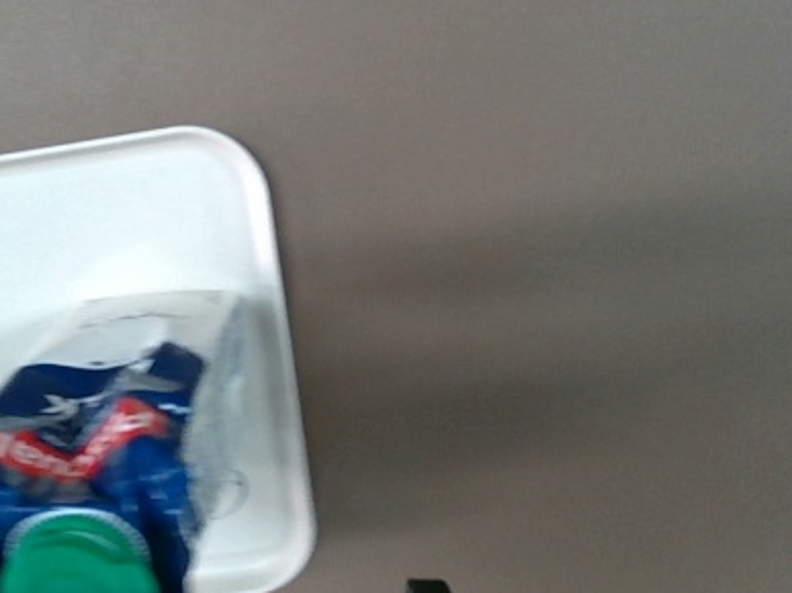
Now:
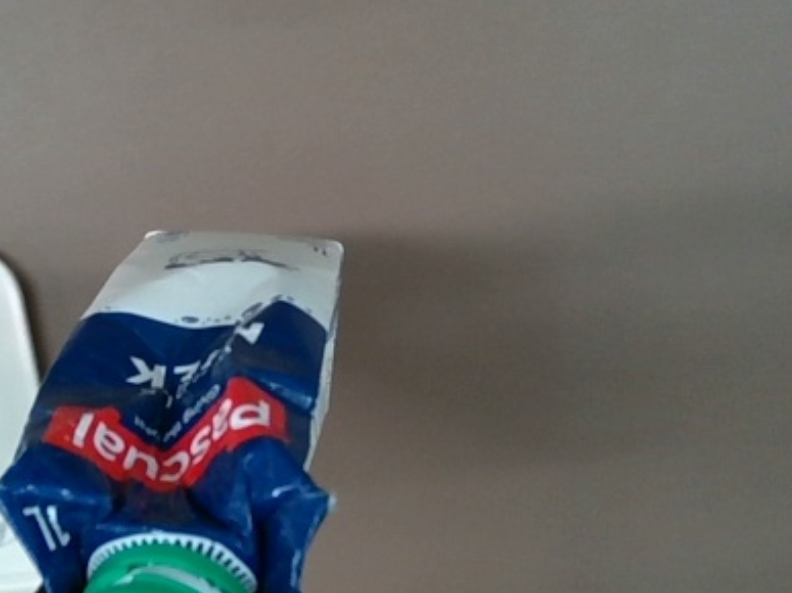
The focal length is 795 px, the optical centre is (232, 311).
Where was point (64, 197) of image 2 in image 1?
[325, 64]
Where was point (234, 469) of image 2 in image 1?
moved
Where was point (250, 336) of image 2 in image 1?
moved
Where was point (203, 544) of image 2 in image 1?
moved
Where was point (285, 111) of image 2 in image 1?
out of view
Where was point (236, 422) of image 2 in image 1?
moved
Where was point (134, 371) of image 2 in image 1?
moved
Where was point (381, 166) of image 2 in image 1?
[741, 19]
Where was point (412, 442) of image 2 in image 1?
[748, 382]
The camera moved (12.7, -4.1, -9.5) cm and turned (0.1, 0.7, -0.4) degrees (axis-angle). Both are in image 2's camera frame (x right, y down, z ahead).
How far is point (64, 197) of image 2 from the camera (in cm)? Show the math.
Match in image 1: (325, 64)
Lens distortion: small
Corrected for the turn = (325, 64) rotated by (-0.1, -0.7, 0.4) degrees = (317, 66)
Disparity in x = 317 - 64 = 253 px
Pixels from centre = 317 - 232 = 85 px
Depth = (focal length * move right - pixels from centre * move ahead) / disparity = (795 * 12.7 - 85 * (-9.5)) / 253 = (10096.5 - (-807.5)) / 253 = 10904 / 253 = 43.1 cm
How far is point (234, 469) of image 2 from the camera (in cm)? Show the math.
Match in image 1: it moved, so can't triangulate
Depth ~ 12.7 cm
